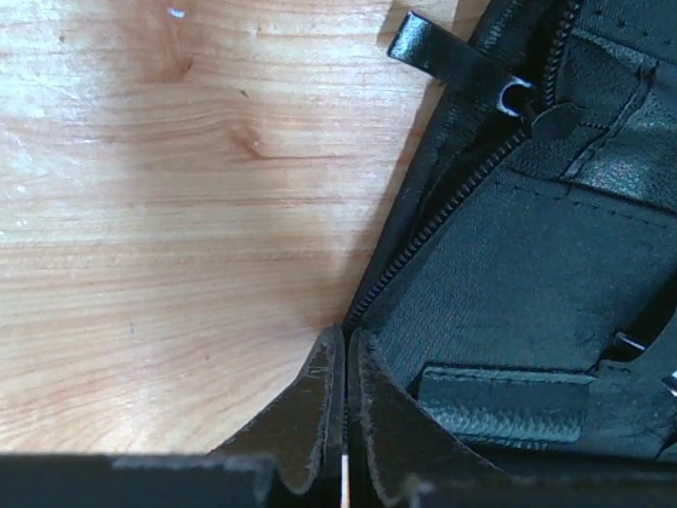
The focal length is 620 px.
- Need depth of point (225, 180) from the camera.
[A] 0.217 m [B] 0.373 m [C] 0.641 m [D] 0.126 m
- D
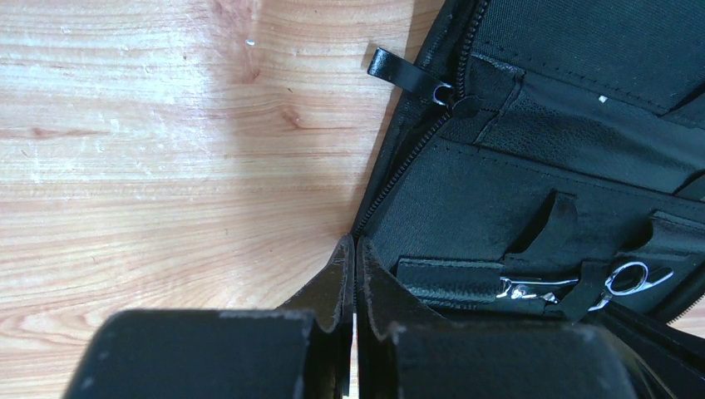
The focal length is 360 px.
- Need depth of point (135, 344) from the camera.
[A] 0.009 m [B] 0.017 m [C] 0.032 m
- C
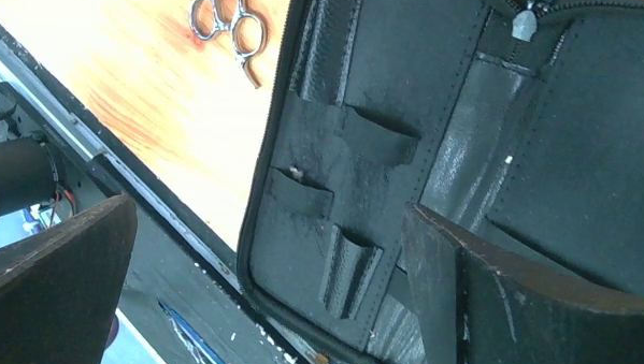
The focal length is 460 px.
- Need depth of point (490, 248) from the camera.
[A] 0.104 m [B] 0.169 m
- A
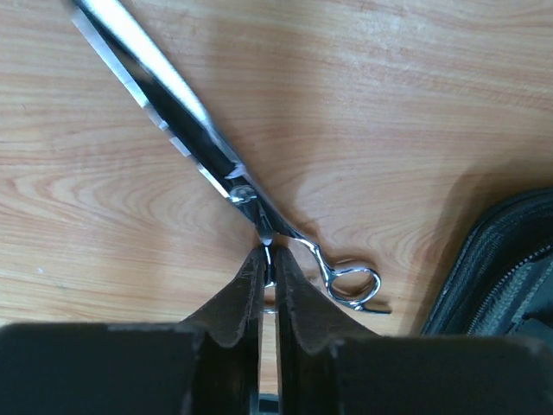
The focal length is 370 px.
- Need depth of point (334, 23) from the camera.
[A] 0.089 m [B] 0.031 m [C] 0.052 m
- A
